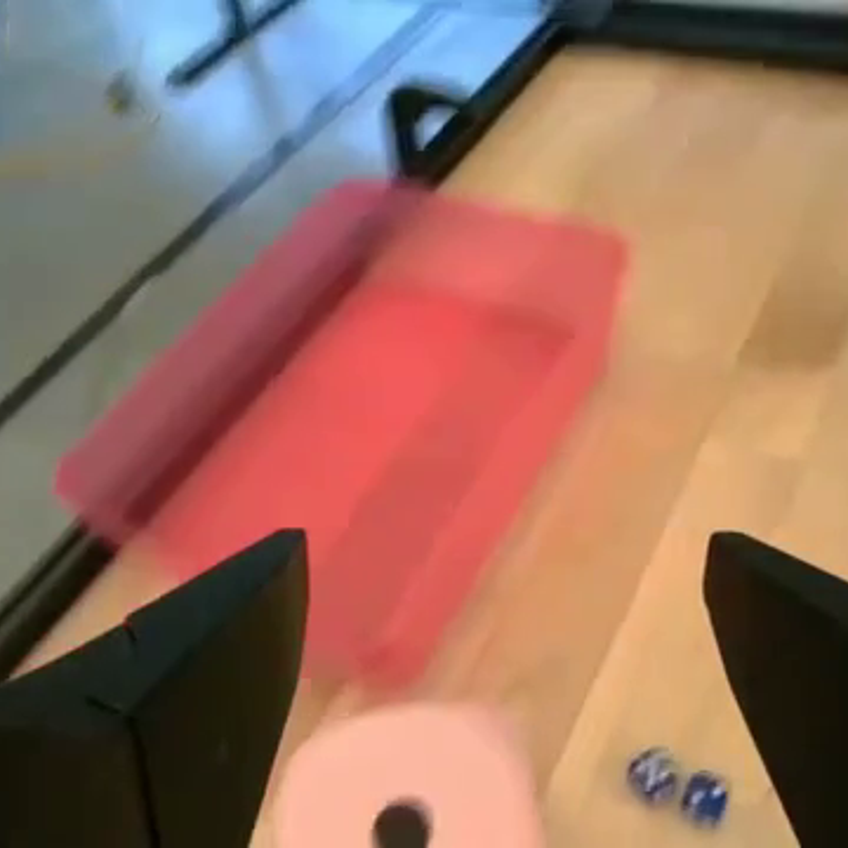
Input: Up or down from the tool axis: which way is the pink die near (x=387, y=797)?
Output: Down.
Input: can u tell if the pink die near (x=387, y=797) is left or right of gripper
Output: Left.
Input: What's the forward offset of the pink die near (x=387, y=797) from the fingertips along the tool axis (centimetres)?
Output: 7.3 centimetres.
